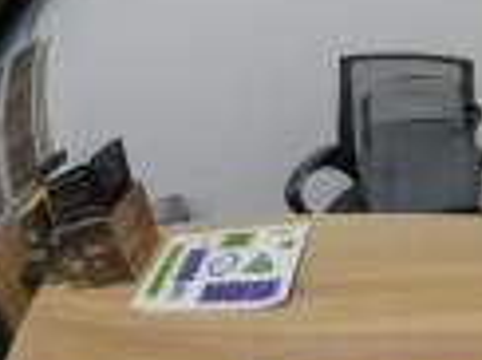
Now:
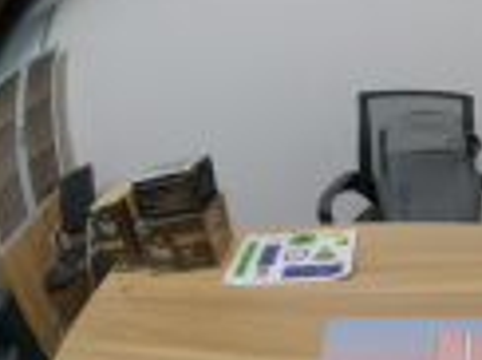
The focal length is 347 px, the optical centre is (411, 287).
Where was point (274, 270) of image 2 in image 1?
[192, 290]
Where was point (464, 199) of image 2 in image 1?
[461, 179]
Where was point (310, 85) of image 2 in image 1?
[289, 51]
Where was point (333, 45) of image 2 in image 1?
[316, 8]
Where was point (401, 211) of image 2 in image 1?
[384, 192]
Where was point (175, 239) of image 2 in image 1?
[85, 249]
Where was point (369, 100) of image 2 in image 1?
[352, 65]
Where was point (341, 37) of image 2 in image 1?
[325, 0]
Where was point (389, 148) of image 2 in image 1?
[372, 118]
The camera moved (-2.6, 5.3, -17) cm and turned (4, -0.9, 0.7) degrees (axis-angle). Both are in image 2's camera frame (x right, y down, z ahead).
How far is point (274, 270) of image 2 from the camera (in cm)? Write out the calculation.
Same point in image 1: (192, 290)
Lens distortion: too large to triangulate
Depth ~ 49.3 cm
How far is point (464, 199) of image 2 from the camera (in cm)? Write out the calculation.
Same point in image 1: (461, 179)
Lens distortion: too large to triangulate
Depth ~ 110.2 cm
